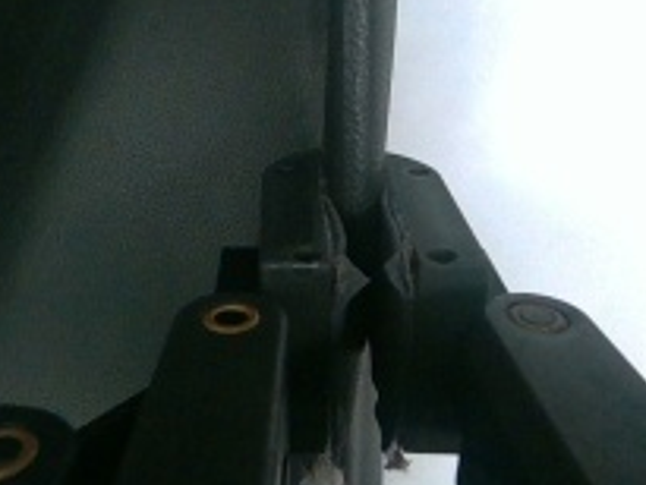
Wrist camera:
How much more depth does the point at (490, 140) have than the point at (209, 388)? No need to be exact.
=> Roughly 211 mm farther from the camera.
Tell me how far into the scene the point at (278, 363) sits, measured from the camera. No need to be exact.
=> I'd say 70 mm.
Is the point at (521, 477) in excess of 130 mm from the lens? Write 1 for yes and 0 for no.
=> 0
Need depth of the point at (499, 89) from the camera. No need to be exact.
=> Estimated at 271 mm.
If I'm looking through this camera, how far away is the point at (546, 272)? No need to be exact.
=> It's roughly 289 mm from the lens.
How far does the point at (609, 291) lie from the point of view of this shot? No need to be exact.
=> That's 291 mm.
